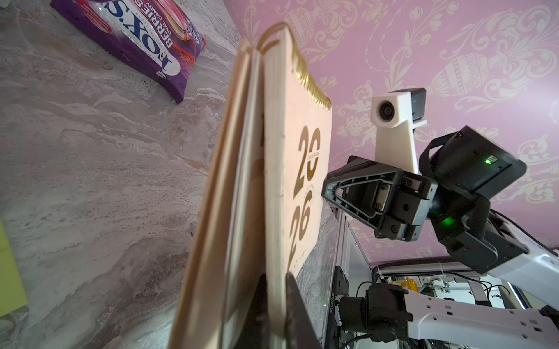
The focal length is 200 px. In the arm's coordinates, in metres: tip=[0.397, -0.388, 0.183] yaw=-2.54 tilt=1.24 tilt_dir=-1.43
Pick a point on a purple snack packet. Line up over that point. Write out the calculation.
Purple snack packet: pixel (136, 39)
Spot straight below the gripper: (135, 290)
Offset right in the picture ≈ -0.090 m
Offset up in the picture ≈ 0.226 m
Picture right, in the arm's axes = (cos(yaw), sin(yaw)) = (cos(-2.54), sin(-2.54)) = (-0.824, -0.566)
Picture up, in the arm's axes = (-sin(yaw), cos(yaw)) = (0.566, -0.824)
Move = offset right × picture right + offset up × picture up = -0.090 × (-0.824, -0.566) + 0.226 × (0.566, -0.824) = (0.202, -0.135) m
Target = tip + move = (0.397, -0.388) + (0.202, -0.135) = (0.599, -0.523) m
Length of the move = √(0.202² + (-0.135)²) = 0.243 m
Already lined up (within 0.02 m)? 0.243 ≥ 0.02, so no
